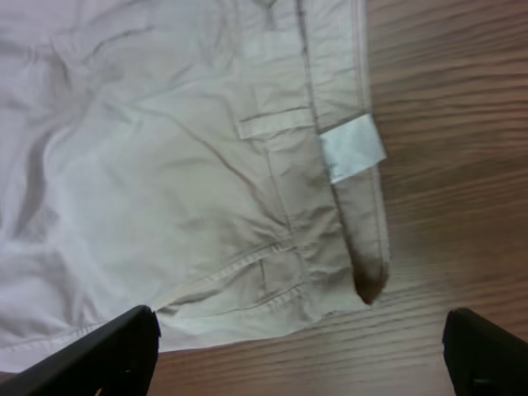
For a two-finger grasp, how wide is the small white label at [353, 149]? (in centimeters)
approximately 4.2 centimeters
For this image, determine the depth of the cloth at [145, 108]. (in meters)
approximately 0.277 meters
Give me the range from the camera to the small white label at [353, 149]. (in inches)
approximately 10.4 inches
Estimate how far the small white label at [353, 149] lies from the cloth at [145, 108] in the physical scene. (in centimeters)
approximately 16.4 centimeters
